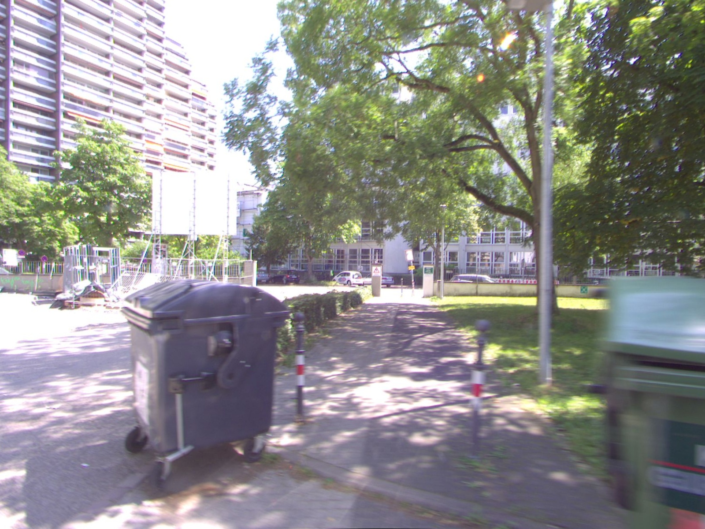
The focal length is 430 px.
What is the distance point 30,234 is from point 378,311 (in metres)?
48.2

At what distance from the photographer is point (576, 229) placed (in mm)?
16336

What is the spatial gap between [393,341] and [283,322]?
510cm

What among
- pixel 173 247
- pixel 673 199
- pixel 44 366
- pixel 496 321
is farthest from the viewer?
pixel 173 247

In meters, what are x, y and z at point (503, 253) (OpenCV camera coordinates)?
(19.69, -1.39, 55.21)

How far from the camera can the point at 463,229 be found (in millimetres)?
45946

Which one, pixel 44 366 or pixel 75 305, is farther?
pixel 75 305

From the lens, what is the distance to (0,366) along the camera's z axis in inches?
287

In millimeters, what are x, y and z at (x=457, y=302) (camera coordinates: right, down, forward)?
(4905, 1688, 19933)

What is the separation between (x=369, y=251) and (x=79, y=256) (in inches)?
1447

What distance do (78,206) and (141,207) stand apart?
4.13 m

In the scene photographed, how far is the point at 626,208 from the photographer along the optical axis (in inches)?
542

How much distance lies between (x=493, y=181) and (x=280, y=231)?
3100 centimetres

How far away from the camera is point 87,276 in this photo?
20.3m

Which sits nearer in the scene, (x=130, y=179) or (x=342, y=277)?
(x=130, y=179)

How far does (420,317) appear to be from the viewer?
12588 millimetres

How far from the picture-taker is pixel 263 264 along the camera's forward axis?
51214 mm

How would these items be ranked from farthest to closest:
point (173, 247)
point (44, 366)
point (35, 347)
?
point (173, 247)
point (35, 347)
point (44, 366)

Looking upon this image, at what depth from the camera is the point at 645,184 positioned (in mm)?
14007

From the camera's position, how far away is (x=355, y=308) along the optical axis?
53.2ft

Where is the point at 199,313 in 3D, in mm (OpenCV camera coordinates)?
(-1067, 330, 3103)

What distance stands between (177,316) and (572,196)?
14.8 meters
